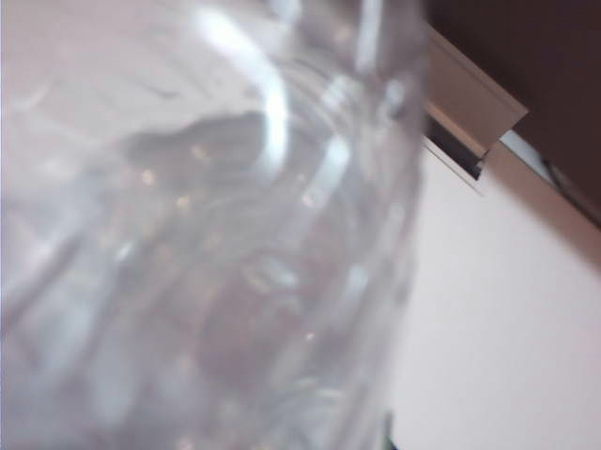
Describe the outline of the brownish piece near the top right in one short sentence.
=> It is a flat-faced, angular piece with straight edges and a sharp corner.
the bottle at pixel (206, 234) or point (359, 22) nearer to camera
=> The bottle at pixel (206, 234)
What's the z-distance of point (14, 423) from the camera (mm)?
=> Roughly 127 mm
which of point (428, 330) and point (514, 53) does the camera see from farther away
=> Point (514, 53)
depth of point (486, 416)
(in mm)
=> Roughly 227 mm
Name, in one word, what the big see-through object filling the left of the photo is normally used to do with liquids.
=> Holding
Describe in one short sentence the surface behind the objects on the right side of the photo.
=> It is a plain, pale surface that looks white or light grey.
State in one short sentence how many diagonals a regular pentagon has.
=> A regular pentagon has five diagonals.
